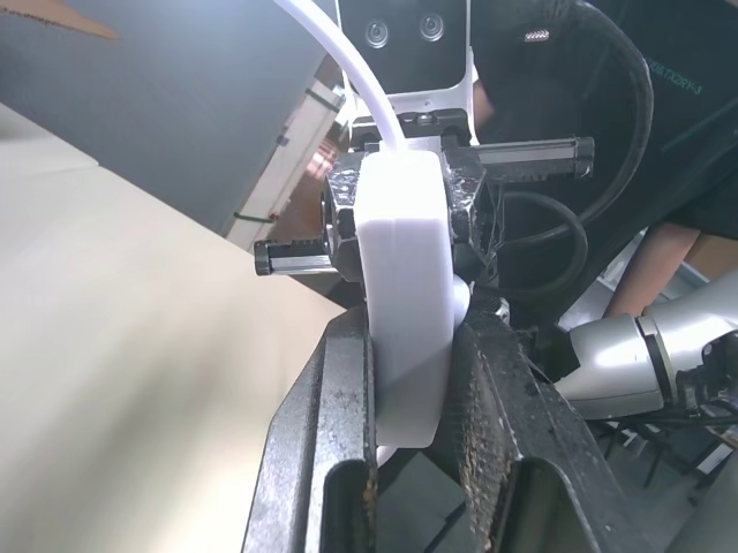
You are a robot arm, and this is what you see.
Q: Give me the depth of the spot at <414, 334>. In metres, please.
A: 0.08 metres
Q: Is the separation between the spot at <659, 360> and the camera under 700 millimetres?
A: yes
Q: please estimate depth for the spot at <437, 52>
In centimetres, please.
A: 15 centimetres
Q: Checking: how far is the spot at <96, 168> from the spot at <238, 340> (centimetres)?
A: 35 centimetres
